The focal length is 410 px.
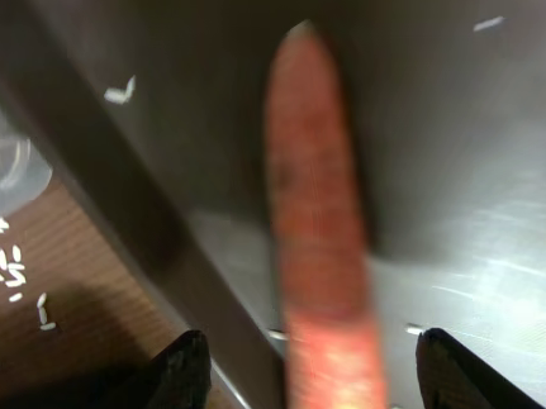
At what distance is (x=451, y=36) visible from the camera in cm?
9.3

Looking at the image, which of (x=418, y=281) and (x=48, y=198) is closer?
(x=418, y=281)

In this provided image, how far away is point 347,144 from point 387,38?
0.028 meters

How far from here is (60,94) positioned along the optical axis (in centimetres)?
11.7

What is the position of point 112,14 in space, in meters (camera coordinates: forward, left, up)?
(0.111, 0.042, 0.050)

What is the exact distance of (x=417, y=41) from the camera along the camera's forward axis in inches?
3.76

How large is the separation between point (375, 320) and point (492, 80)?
74 mm

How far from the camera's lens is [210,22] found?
0.106m

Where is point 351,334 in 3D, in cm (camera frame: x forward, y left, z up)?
(10.9, -2.1, -3.5)

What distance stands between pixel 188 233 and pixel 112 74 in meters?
0.049

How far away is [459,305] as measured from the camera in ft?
0.377

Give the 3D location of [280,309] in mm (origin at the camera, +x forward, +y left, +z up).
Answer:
(129, -3, -33)

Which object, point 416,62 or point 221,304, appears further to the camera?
point 221,304

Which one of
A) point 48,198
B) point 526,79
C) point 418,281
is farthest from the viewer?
point 48,198

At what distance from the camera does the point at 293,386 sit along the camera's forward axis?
0.118m

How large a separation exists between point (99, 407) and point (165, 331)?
0.084 metres

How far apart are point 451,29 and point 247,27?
0.050 meters

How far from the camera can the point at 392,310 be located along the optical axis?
12.0 centimetres

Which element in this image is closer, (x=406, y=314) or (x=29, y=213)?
(x=406, y=314)

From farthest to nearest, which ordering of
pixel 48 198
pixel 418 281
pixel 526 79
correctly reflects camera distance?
pixel 48 198 → pixel 418 281 → pixel 526 79

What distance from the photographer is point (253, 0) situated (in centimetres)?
10.2

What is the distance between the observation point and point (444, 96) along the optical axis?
3.86 inches

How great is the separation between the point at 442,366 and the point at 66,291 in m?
0.128
